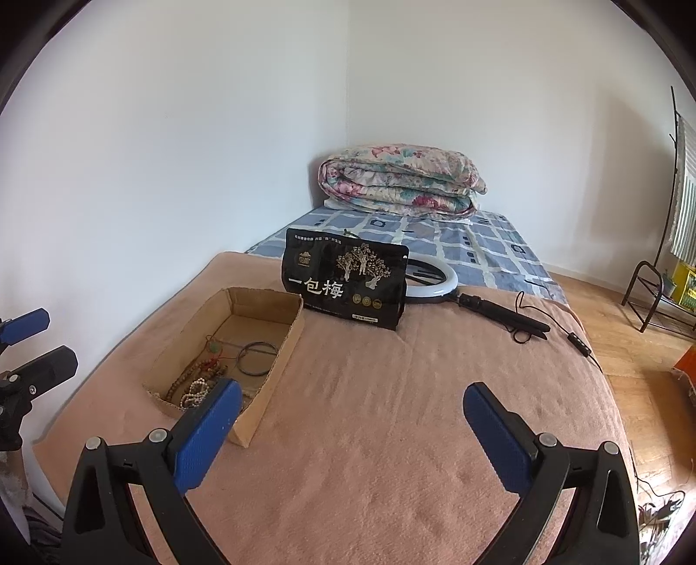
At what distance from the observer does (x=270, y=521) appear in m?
0.200

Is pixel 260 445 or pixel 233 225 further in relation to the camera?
pixel 233 225

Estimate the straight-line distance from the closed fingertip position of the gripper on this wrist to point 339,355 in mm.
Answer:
293

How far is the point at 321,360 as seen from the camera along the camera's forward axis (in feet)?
1.336

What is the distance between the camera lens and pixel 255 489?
231 mm

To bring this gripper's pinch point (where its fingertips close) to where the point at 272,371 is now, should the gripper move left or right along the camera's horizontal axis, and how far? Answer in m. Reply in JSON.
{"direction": "left", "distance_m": 0.097}

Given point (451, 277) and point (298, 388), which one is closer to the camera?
point (298, 388)

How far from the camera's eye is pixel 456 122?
1.192 metres

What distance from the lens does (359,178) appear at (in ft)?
3.564

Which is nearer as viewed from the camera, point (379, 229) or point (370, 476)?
point (370, 476)

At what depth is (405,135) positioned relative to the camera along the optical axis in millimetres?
1323

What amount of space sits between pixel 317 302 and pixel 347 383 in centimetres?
18.3

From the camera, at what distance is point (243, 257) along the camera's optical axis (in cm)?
68.2

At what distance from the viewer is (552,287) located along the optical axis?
25.08 inches

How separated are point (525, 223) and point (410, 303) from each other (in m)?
1.376

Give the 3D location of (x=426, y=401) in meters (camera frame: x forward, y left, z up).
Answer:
(0.341, -0.105, -0.137)

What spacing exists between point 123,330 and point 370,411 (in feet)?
1.730

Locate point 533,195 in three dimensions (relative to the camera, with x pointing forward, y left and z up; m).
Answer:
(1.259, -1.125, 0.652)

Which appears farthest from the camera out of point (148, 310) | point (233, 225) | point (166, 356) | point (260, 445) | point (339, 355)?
point (233, 225)

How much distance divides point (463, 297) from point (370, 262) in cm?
22.6

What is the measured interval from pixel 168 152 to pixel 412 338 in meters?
0.655

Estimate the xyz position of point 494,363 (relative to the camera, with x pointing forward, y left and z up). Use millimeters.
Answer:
(396, -244, -105)

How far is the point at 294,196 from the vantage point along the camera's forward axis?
104.4 centimetres

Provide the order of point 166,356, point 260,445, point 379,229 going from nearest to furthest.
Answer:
point 260,445 < point 166,356 < point 379,229

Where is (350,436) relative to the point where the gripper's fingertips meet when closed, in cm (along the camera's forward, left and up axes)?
(16.9, 0.0, -12.8)

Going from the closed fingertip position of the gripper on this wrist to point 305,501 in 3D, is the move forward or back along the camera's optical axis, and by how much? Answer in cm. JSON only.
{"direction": "forward", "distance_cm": 9.6}

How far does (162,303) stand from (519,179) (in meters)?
1.786
